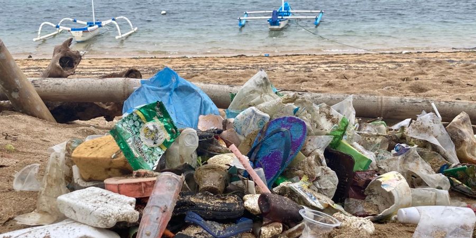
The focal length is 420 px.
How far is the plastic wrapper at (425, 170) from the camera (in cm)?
278.7
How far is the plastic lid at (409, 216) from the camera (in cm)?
218.8
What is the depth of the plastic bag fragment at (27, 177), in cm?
243.2
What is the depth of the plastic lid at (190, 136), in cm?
248.7
